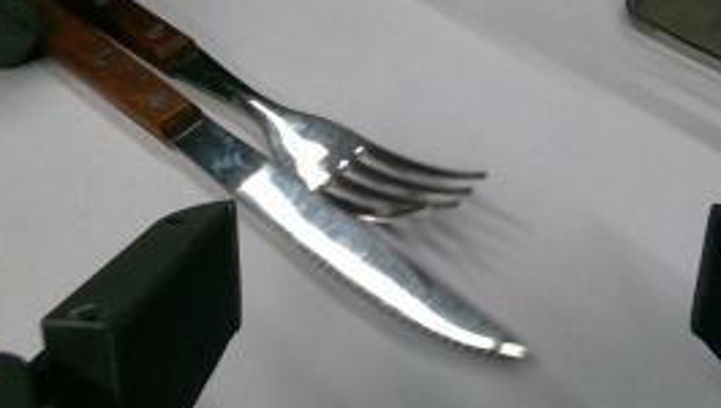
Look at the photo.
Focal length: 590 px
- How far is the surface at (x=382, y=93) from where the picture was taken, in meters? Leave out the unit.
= 0.176
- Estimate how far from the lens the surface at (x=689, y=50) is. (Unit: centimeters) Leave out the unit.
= 17.5
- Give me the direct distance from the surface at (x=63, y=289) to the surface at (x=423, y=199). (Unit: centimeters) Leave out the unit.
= 8.8
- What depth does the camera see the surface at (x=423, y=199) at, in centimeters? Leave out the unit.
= 15.2
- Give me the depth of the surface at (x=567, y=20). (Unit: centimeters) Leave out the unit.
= 19.0
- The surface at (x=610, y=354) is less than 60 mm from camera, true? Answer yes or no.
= No.
